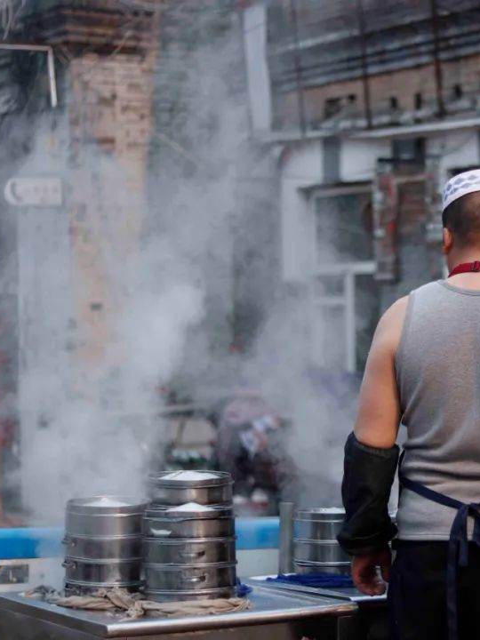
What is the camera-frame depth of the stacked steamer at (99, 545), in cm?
475.4
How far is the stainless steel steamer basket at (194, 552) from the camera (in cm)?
466.8
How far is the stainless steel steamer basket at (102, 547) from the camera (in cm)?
474.2
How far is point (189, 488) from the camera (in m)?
4.785
